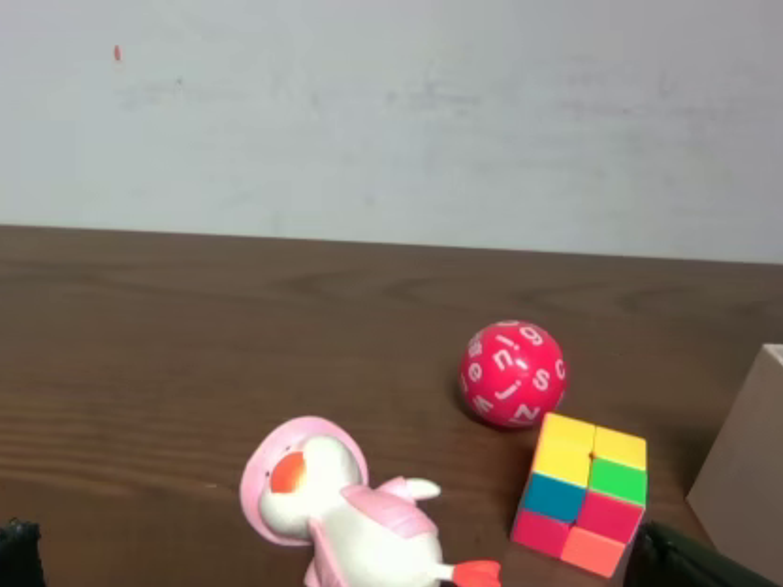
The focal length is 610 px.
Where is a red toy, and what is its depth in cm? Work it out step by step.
Position in the image: (512, 369)
Edges: (512, 320), (512, 426)
Apparent span = 426 - 320 = 106 px
Real span ≈ 6.2 cm
Distance = focal length · real span / apparent span = 610 · 6.2 / 106 = 35.7 cm
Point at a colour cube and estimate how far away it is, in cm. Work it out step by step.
Position in the image: (582, 501)
Edges: (566, 561), (604, 427)
Apparent span = √((604 - 566)² + (561 - 427)²) = 139 px
Real span ≈ 6.7 cm
Distance = focal length · real span / apparent span = 610 · 6.7 / 139 = 29.4 cm
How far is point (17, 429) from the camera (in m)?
0.358
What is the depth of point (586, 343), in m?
0.470
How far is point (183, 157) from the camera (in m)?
0.564
